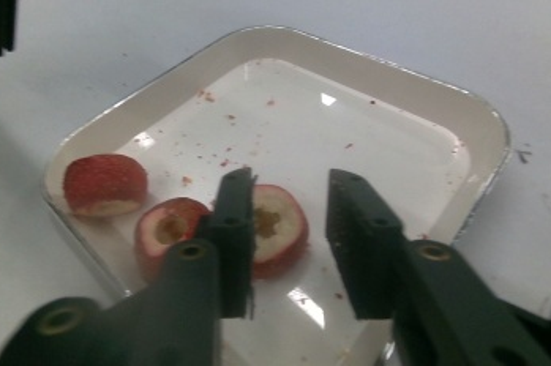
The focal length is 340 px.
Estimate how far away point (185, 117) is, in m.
0.178
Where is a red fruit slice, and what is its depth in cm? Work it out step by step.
Location: (106, 182)
Endpoints: (105, 155), (105, 215)
Size in the image = 215 - 155 = 60 px
Real size ≈ 2.2 cm
Distance = focal length × real size / size in the image = 340 × 2.2 / 60 = 12.5 cm
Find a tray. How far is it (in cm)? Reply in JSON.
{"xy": [281, 104], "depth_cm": 17.7}
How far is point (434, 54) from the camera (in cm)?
19.6
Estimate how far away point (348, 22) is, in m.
0.226
